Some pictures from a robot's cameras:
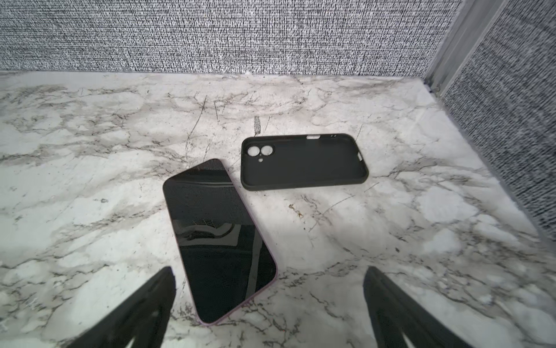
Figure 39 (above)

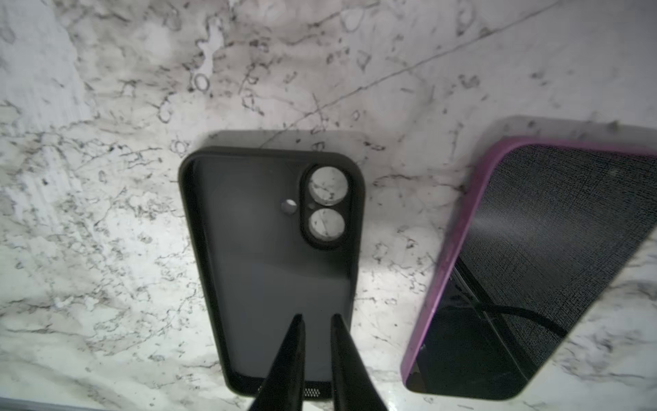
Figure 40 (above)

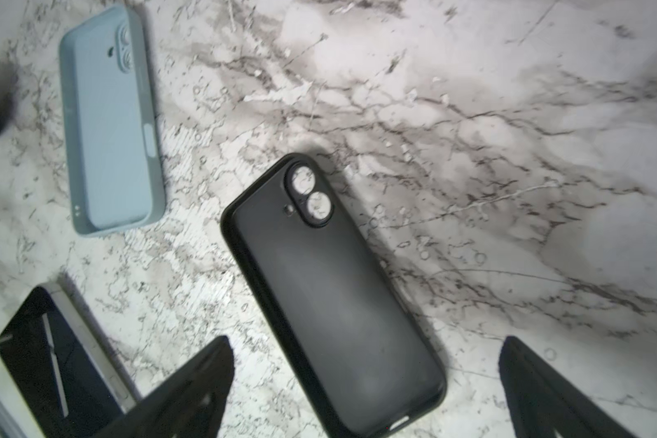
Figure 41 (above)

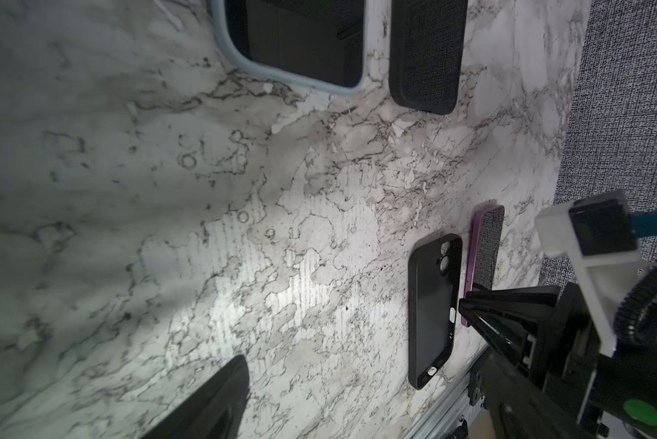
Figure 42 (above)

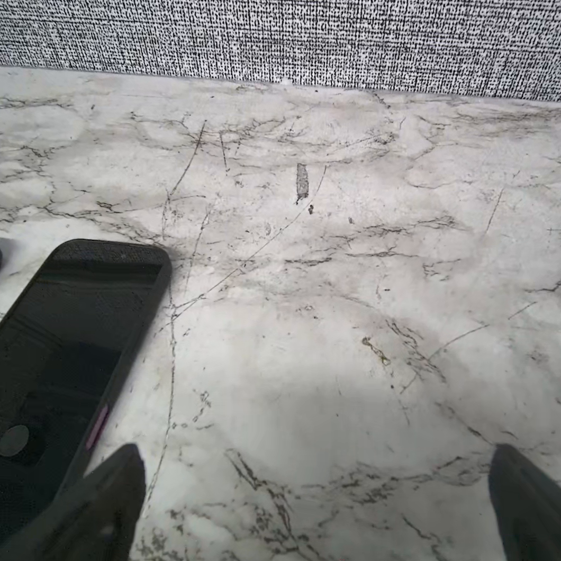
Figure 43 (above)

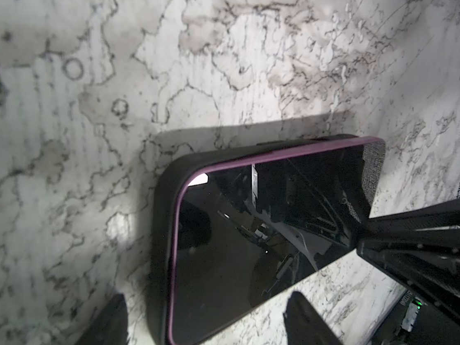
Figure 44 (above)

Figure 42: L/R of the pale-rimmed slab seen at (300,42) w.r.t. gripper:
Left.
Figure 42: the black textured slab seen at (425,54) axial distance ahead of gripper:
0.14 m.
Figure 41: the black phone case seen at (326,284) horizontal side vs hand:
Left.
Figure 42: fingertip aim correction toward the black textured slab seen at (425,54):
Right by 0.05 m, up by 0.11 m.
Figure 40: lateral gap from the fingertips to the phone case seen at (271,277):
Left by 0.02 m.
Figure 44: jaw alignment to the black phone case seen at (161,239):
Left by 0.01 m, up by 0.02 m.
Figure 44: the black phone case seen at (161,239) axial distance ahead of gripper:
0.01 m.
